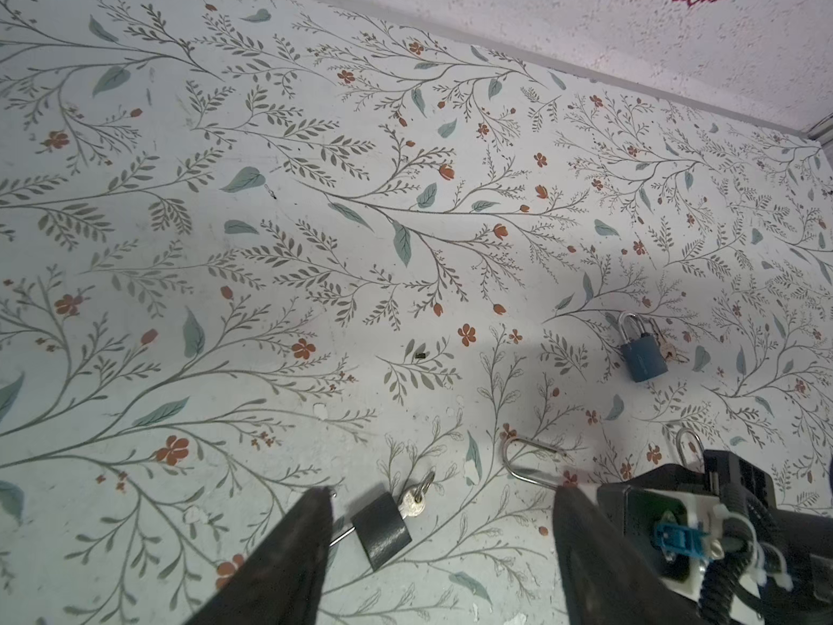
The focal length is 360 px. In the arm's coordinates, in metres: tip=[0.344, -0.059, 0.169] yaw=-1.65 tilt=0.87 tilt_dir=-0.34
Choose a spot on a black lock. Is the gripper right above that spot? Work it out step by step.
Black lock: at (385, 530)
Going straight down, the gripper lands at: (364, 471)
Error right in the picture: about 0.014 m
Error up in the picture: about -0.032 m
Picture right, in the arm's axes = (cos(yaw), sin(yaw)) = (cos(-1.65), sin(-1.65)) = (-0.079, -0.997)
Picture up, in the arm's axes = (-sin(yaw), cos(yaw)) = (0.997, -0.079)
Move = error right * picture right + error up * picture up = 0.014 * (-0.079, -0.997) + (-0.032) * (0.997, -0.079) = (-0.033, -0.011) m
Goal = tip + move = (0.344, -0.059) + (-0.033, -0.011) = (0.311, -0.070) m
Distance to move = sqrt((-0.033)^2 + (-0.011)^2) = 0.035 m
Lined up (within 0.02 m)? 0.035 >= 0.02, so no
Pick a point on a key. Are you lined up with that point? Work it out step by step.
Key: at (415, 500)
Going straight down, the gripper lands at: (364, 471)
Error right in the picture: about 0.034 m
Error up in the picture: about -0.017 m
Picture right, in the arm's axes = (cos(yaw), sin(yaw)) = (cos(-1.65), sin(-1.65)) = (-0.079, -0.997)
Picture up, in the arm's axes = (-sin(yaw), cos(yaw)) = (0.997, -0.079)
Move = error right * picture right + error up * picture up = 0.034 * (-0.079, -0.997) + (-0.017) * (0.997, -0.079) = (-0.020, -0.033) m
Goal = tip + move = (0.344, -0.059) + (-0.020, -0.033) = (0.324, -0.092) m
Distance to move = sqrt((-0.020)^2 + (-0.033)^2) = 0.039 m
Lined up (within 0.02 m)? 0.039 >= 0.02, so no
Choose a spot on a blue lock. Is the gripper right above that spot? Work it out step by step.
Blue lock: at (642, 358)
Going straight down, the gripper lands at: (364, 471)
Error right in the picture: about 0.246 m
Error up in the picture: about 0.085 m
Picture right, in the arm's axes = (cos(yaw), sin(yaw)) = (cos(-1.65), sin(-1.65)) = (-0.079, -0.997)
Picture up, in the arm's axes = (-sin(yaw), cos(yaw)) = (0.997, -0.079)
Move = error right * picture right + error up * picture up = 0.246 * (-0.079, -0.997) + 0.085 * (0.997, -0.079) = (0.065, -0.252) m
Goal = tip + move = (0.344, -0.059) + (0.065, -0.252) = (0.409, -0.311) m
Distance to move = sqrt(0.065^2 + (-0.252)^2) = 0.260 m
Lined up (within 0.02 m)? 0.260 >= 0.02, so no
